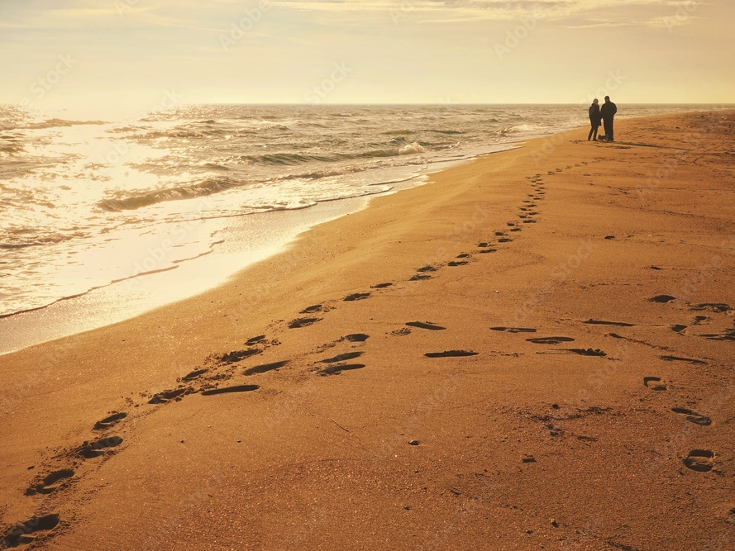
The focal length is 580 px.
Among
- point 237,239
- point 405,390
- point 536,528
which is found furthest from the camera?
point 237,239

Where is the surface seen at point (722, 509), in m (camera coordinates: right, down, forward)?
(1.40, 0.93, 2.34)

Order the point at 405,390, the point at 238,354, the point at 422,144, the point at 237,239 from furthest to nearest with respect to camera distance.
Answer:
the point at 422,144 → the point at 237,239 → the point at 238,354 → the point at 405,390

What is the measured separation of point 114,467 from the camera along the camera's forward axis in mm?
2993

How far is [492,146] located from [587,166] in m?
15.0

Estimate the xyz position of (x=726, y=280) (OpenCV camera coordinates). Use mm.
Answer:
(3170, 44, 5224)

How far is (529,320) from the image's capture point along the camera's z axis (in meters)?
4.51

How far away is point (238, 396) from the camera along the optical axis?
11.9ft

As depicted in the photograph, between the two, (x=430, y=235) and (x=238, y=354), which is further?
(x=430, y=235)

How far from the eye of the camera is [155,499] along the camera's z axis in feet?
8.86

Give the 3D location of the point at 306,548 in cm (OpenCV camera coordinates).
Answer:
(-24, 108, 229)

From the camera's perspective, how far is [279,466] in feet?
9.31

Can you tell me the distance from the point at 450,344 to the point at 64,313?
14.5 feet

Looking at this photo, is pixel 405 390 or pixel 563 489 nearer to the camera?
pixel 563 489

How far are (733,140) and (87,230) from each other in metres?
19.9

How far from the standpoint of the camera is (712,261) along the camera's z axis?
579 cm

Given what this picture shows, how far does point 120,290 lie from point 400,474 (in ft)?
17.6

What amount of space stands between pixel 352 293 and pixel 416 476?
284cm

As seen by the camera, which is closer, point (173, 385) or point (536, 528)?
point (536, 528)

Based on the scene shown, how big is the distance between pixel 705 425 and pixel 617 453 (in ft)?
1.85

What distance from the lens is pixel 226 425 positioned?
3284 mm

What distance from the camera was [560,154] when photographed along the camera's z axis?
57.5ft

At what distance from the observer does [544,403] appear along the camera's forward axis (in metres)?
3.23
